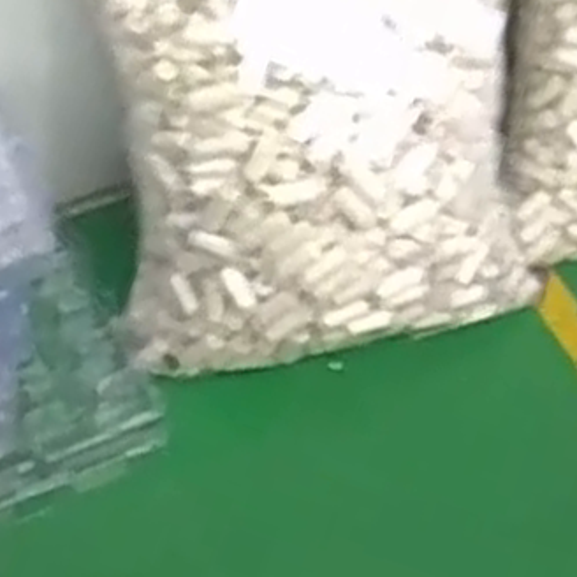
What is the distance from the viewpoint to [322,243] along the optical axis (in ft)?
4.006

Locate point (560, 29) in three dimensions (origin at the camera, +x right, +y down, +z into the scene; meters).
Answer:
(0.259, -0.247, 1.307)

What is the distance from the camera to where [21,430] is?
50.91 inches

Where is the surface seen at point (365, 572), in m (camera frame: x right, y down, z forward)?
(0.070, 0.261, 1.234)

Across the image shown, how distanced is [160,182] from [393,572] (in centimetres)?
41.8

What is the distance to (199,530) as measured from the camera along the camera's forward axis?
1.246m

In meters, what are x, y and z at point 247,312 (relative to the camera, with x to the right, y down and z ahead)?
(-0.039, 0.022, 1.260)

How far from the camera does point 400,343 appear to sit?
1377 mm

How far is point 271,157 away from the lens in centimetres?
117.8

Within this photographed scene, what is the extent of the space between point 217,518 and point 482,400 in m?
0.292

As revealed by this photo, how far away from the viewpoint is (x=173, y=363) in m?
1.313

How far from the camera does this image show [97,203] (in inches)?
60.14

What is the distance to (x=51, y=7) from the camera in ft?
4.177

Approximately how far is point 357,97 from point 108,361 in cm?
38.2

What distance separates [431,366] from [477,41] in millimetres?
331

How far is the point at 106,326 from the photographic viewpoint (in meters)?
1.371

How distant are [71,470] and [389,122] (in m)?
0.441

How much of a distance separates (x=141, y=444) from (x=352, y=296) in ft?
0.809
